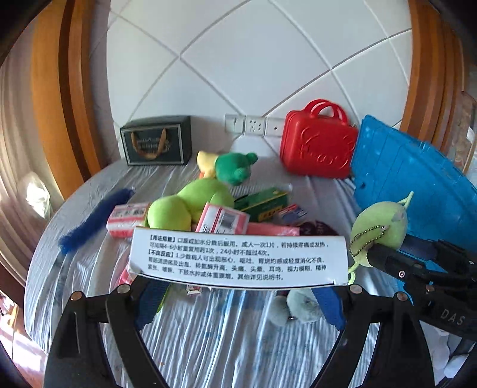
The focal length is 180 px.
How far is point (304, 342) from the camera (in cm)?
24.5
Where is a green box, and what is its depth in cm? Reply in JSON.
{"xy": [262, 203], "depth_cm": 45.2}
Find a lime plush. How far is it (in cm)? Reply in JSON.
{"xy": [185, 206], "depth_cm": 37.4}
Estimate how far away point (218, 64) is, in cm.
53.9
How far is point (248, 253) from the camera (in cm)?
7.5
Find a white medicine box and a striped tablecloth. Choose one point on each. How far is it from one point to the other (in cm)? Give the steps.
White medicine box: pixel (238, 257), depth ≈ 7.4 cm
Striped tablecloth: pixel (209, 334), depth ≈ 25.8 cm
Gap across the image ≈ 21.7 cm
Depth gap = 25.8 - 7.4 = 18.4 cm
Distance = √(gap across the image² + depth gap²) = √(21.7² + 18.4²) = 28.5 cm
